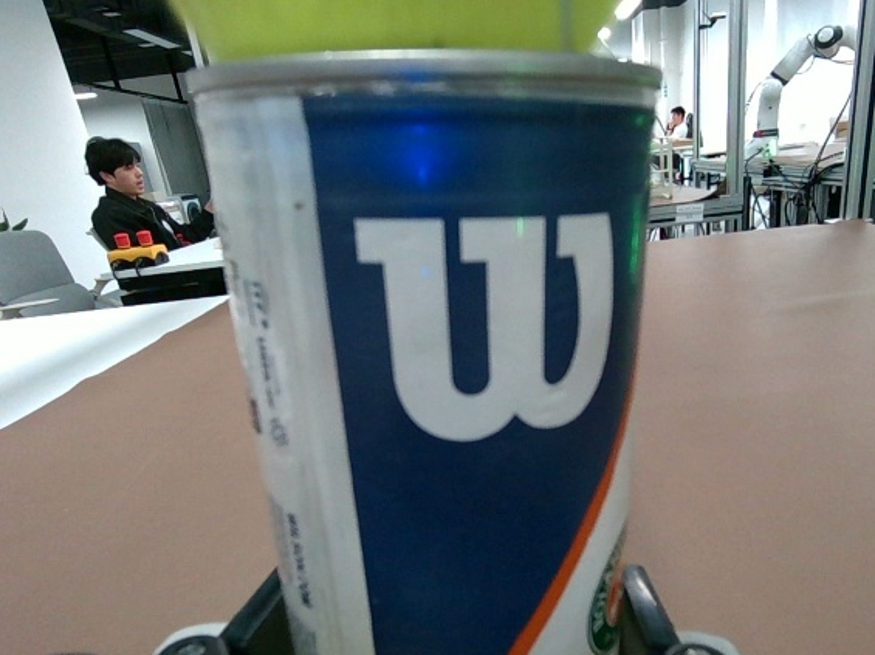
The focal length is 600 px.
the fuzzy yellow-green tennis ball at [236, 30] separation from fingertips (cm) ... 14
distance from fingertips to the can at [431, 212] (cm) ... 12
